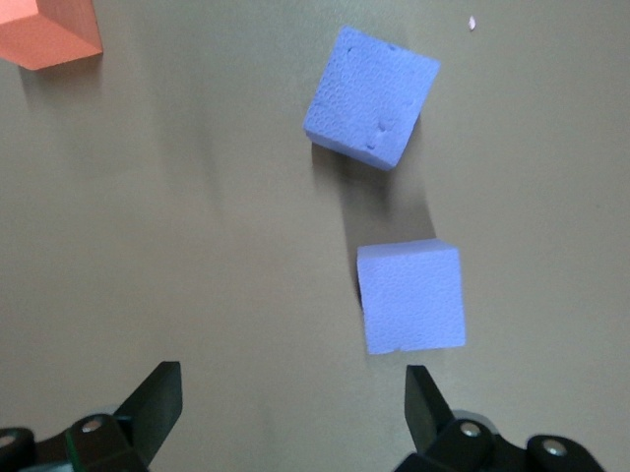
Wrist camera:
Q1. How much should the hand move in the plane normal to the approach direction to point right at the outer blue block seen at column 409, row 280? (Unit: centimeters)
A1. right 6.4 / up 3.3

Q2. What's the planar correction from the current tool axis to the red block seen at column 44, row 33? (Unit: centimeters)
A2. left 16.8 / up 18.9

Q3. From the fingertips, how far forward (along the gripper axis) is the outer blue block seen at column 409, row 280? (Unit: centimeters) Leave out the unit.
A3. 6.2

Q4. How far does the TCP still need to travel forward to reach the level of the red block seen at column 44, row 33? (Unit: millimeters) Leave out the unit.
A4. 100

